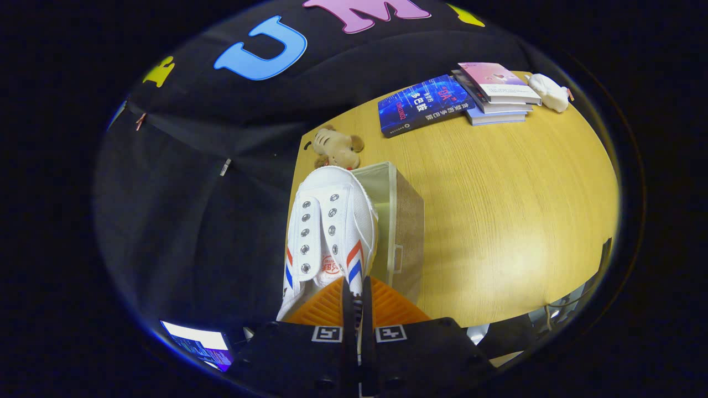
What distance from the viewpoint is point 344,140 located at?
51.2 centimetres

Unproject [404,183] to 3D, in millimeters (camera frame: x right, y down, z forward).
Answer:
(67, -38, 259)

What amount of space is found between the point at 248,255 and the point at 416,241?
0.87 meters

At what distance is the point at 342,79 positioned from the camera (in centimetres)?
53.5

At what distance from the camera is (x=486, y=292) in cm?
23.4

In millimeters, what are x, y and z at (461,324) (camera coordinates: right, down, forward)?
(199, 261, 232)

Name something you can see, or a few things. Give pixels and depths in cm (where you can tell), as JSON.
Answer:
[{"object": "blue book", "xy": [425, 103], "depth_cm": 38.4}, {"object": "small brown plush toy", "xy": [336, 148], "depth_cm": 50.2}, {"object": "light wooden table", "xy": [514, 220]}, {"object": "storage box", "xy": [406, 220], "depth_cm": 25.1}, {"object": "white canvas shoe", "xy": [332, 220], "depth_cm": 14.8}]

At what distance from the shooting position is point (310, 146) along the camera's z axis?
0.75 m

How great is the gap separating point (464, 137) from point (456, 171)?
0.12 metres

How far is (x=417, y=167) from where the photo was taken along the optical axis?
0.41 meters

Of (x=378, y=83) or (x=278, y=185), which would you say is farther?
(x=278, y=185)

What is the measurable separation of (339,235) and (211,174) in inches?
38.89

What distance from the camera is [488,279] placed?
0.794 feet

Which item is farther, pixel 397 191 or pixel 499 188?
pixel 499 188

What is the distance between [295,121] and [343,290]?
34.88 inches

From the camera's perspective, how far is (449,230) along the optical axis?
0.32 m

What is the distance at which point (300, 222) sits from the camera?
15.2cm

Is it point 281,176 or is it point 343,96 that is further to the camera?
point 281,176
